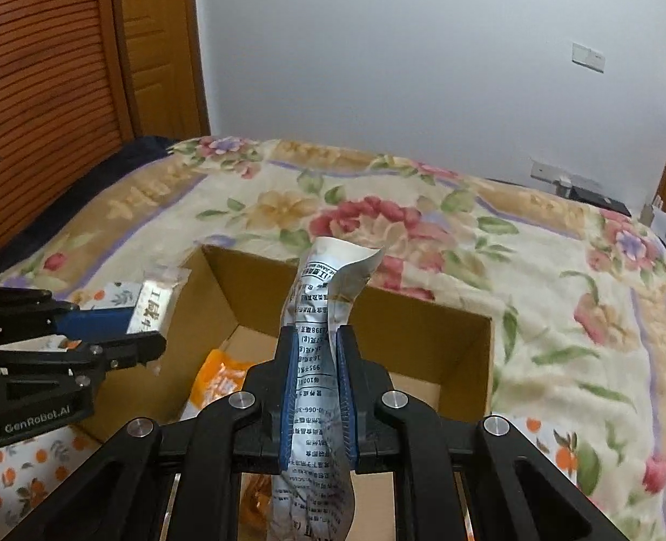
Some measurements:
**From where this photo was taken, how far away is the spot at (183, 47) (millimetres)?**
1339 mm

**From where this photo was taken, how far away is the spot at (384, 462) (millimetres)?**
67 mm

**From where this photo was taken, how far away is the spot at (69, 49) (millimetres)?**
463 mm

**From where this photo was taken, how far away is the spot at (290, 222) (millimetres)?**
651 mm

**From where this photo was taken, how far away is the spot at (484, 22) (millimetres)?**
1009 mm

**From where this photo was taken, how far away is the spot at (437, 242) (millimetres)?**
612 mm

